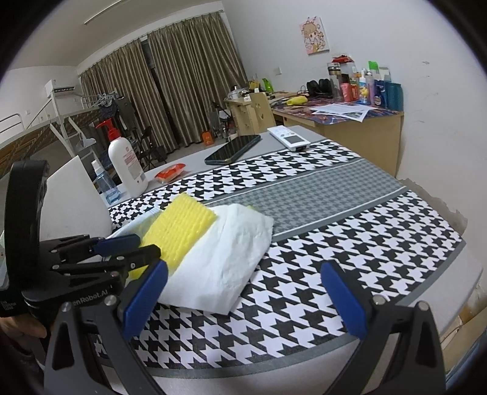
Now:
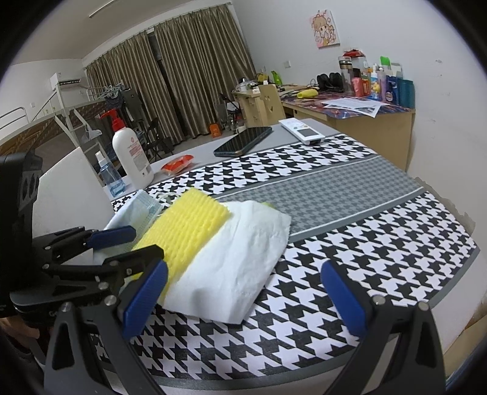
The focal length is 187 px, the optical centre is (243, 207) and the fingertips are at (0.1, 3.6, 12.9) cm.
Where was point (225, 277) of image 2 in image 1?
[212, 272]
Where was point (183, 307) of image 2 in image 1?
[175, 300]
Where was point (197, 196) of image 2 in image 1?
[188, 202]
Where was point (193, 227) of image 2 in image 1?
[184, 230]
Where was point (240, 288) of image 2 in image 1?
[225, 281]
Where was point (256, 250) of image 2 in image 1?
[240, 248]
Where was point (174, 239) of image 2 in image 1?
[167, 241]
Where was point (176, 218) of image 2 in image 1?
[170, 222]
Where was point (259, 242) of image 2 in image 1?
[243, 241]
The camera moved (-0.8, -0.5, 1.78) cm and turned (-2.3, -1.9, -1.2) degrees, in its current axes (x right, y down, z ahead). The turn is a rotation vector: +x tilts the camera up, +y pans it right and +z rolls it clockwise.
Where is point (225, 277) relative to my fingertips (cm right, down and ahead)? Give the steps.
Match in image 1: (212, 272)
Lens distortion: small
Corrected for the turn = (212, 272) rotated by (2.3, 1.9, 1.2) degrees = (217, 263)
Parallax in y = 263 - 277 = -14 px
Pixels from centre = 263 - 207 = 56 px
Depth = (focal length * move down - pixels from centre * move ahead) / parallax = (187 * (-0.5) - 56 * 1.78) / (-14) = (-93.5 - 99.68) / (-14) = -193.18 / (-14) = 13.8 cm
Right of the camera ≈ -1.5 cm
Down from the camera ≈ 5.5 cm
From the fingertips = (right, down, depth) - fingertips = (-1.5, 5.5, 13.8) - (0.1, 3.6, 12.9) = (-1.6, 1.9, 0.9) cm
Between the fingers? no
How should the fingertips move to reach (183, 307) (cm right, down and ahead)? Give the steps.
Match in image 1: (175, 300)
Lens distortion: large, but it mostly cancels out here
Corrected for the turn = (175, 300) rotated by (2.3, 1.9, 1.2) degrees = (181, 288)
Parallax in y = 288 - 307 = -19 px
Pixels from centre = 288 - 207 = 81 px
Depth = (focal length * move down - pixels from centre * move ahead) / parallax = (187 * (-0.5) - 81 * 1.78) / (-19) = (-93.5 - 144.18) / (-19) = -237.68 / (-19) = 12.5 cm
Right of the camera ≈ -4.7 cm
Down from the camera ≈ 7.8 cm
From the fingertips = (right, down, depth) - fingertips = (-4.7, 7.8, 12.5) - (0.1, 3.6, 12.9) = (-4.8, 4.2, -0.4) cm
Between the fingers? no
